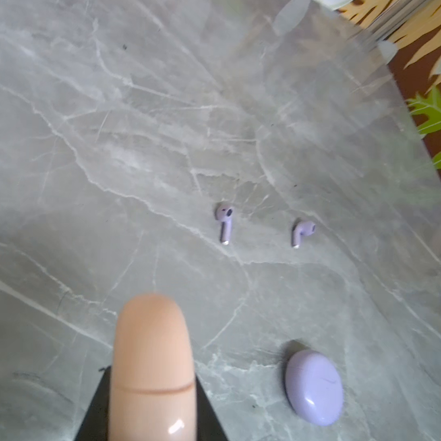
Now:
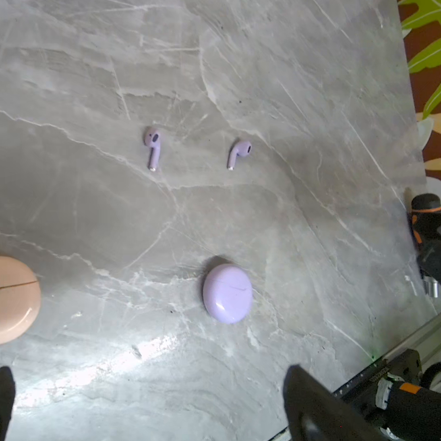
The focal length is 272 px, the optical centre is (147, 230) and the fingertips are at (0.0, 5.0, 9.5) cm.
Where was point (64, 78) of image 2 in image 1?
[147, 158]
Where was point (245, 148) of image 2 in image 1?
[308, 227]
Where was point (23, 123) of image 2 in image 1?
[111, 193]
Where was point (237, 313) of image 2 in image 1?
[329, 412]
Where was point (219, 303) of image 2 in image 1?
[309, 398]
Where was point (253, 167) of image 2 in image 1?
[316, 246]
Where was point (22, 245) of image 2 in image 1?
[103, 314]
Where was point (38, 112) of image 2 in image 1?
[125, 185]
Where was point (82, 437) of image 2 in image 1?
out of view
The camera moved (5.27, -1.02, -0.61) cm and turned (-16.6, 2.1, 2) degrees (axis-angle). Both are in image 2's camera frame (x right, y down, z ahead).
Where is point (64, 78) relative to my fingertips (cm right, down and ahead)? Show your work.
Same point in image 1: (147, 158)
Lens distortion: small
Corrected for the turn = (147, 158) rotated by (16.6, -2.1, -2) degrees = (132, 64)
Shift in x = 132 - 64 = 68 px
Pixels from centre = 132 - 147 = -15 px
Depth = (focal length * move right - pixels from centre * move ahead) / shift = (272 * 5.27 - (-15) * (-0.61)) / 68 = (1433.44 - 9.15) / 68 = 1424.29 / 68 = 20.9 cm
Right of the camera: about -6.3 cm
Down from the camera: about -10.9 cm
Offset = (right, down, depth) - fingertips = (-6.3, -10.9, 20.9) - (0.0, 5.0, 9.5) = (-6.3, -15.9, 11.4) cm
Would the fingertips close on that exact spot? no
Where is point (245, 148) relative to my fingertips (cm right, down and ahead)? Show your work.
Same point in image 1: (308, 227)
Lens distortion: small
Corrected for the turn = (308, 227) rotated by (16.6, -2.1, -2) degrees = (301, 141)
Shift in x = 301 - 245 = 56 px
Pixels from centre = 301 - 147 = 154 px
Depth = (focal length * move right - pixels from centre * move ahead) / shift = (272 * 5.27 - 154 * (-0.61)) / 56 = (1433.44 - (-93.94)) / 56 = 1527.38 / 56 = 27.3 cm
Right of the camera: about 9.9 cm
Down from the camera: about -7.8 cm
Offset = (right, down, depth) - fingertips = (9.9, -7.8, 27.3) - (0.0, 5.0, 9.5) = (9.9, -12.8, 17.8) cm
Would the fingertips close on that exact spot? no
